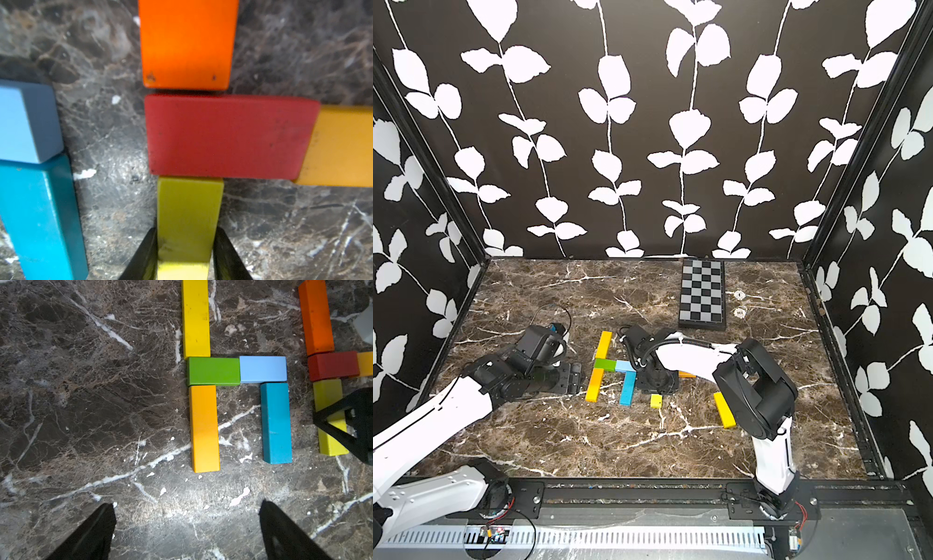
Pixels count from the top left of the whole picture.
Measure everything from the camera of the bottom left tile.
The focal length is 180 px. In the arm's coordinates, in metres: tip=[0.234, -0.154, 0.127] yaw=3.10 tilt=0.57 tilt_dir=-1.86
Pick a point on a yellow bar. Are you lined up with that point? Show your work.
Yellow bar: at (196, 316)
Going straight down, the gripper lands at: (168, 463)
Gap right in the picture ~ 0.030 m
Gap up in the picture ~ 0.156 m
Picture right, in the arm's axes = (cos(yaw), sin(yaw)) = (cos(3.10), sin(3.10)) = (-0.999, 0.042)
Picture up, in the arm's axes = (-sin(yaw), cos(yaw)) = (-0.042, -0.999)
Move = gap right * picture right + gap up * picture up = 0.030 * (-0.999, 0.042) + 0.156 * (-0.042, -0.999) = (-0.037, -0.155) m
New position = tip + move = (0.234, -0.154) + (-0.037, -0.155) = (0.197, -0.309) m
Length of the move = sqrt((-0.037)**2 + (-0.155)**2) = 0.159 m
Lined up (within 0.02 m)? 0.159 >= 0.02, so no
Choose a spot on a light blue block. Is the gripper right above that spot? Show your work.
Light blue block: at (263, 369)
Going straight down, the gripper lands at: (168, 463)
Gap right in the picture ~ 0.111 m
Gap up in the picture ~ 0.102 m
Picture right, in the arm's axes = (cos(yaw), sin(yaw)) = (cos(3.10), sin(3.10)) = (-0.999, 0.042)
Picture up, in the arm's axes = (-sin(yaw), cos(yaw)) = (-0.042, -0.999)
Move = gap right * picture right + gap up * picture up = 0.111 * (-0.999, 0.042) + 0.102 * (-0.042, -0.999) = (-0.115, -0.097) m
New position = tip + move = (0.234, -0.154) + (-0.115, -0.097) = (0.119, -0.251) m
Length of the move = sqrt((-0.115)**2 + (-0.097)**2) = 0.150 m
Lined up (within 0.02 m)? 0.150 >= 0.02, so no
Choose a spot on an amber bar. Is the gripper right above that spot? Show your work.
Amber bar: at (204, 429)
Going straight down, the gripper lands at: (168, 463)
Gap right in the picture ~ 0.039 m
Gap up in the picture ~ 0.036 m
Picture right, in the arm's axes = (cos(yaw), sin(yaw)) = (cos(3.10), sin(3.10)) = (-0.999, 0.042)
Picture up, in the arm's axes = (-sin(yaw), cos(yaw)) = (-0.042, -0.999)
Move = gap right * picture right + gap up * picture up = 0.039 * (-0.999, 0.042) + 0.036 * (-0.042, -0.999) = (-0.040, -0.034) m
New position = tip + move = (0.234, -0.154) + (-0.040, -0.034) = (0.194, -0.188) m
Length of the move = sqrt((-0.040)**2 + (-0.034)**2) = 0.052 m
Lined up (within 0.02 m)? 0.052 >= 0.02, so no
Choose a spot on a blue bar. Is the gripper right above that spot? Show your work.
Blue bar: at (275, 423)
Going straight down, the gripper lands at: (168, 463)
Gap right in the picture ~ 0.125 m
Gap up in the picture ~ 0.042 m
Picture right, in the arm's axes = (cos(yaw), sin(yaw)) = (cos(3.10), sin(3.10)) = (-0.999, 0.042)
Picture up, in the arm's axes = (-sin(yaw), cos(yaw)) = (-0.042, -0.999)
Move = gap right * picture right + gap up * picture up = 0.125 * (-0.999, 0.042) + 0.042 * (-0.042, -0.999) = (-0.127, -0.037) m
New position = tip + move = (0.234, -0.154) + (-0.127, -0.037) = (0.107, -0.191) m
Length of the move = sqrt((-0.127)**2 + (-0.037)**2) = 0.132 m
Lined up (within 0.02 m)? 0.132 >= 0.02, so no
